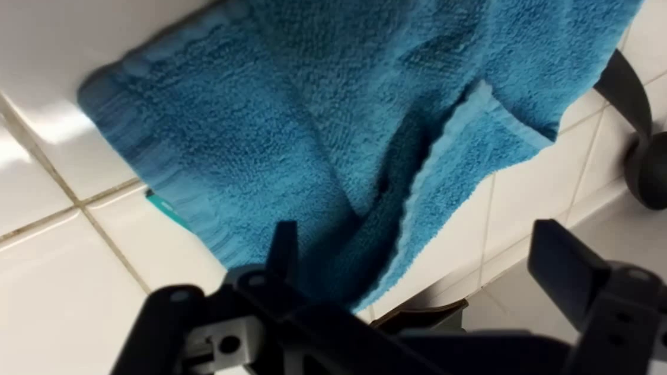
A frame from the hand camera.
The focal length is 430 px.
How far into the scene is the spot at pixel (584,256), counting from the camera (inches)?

I'd estimate 5.1 in.

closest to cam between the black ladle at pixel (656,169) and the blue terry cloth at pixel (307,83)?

It looks like the blue terry cloth is nearer.

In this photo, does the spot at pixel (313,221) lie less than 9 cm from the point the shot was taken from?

No

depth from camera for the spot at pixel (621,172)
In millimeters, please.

Roughly 415 mm from the viewpoint.

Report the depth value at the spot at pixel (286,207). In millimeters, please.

The depth is 209 mm.

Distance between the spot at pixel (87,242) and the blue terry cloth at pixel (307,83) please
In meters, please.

Straight line: 0.107 m.

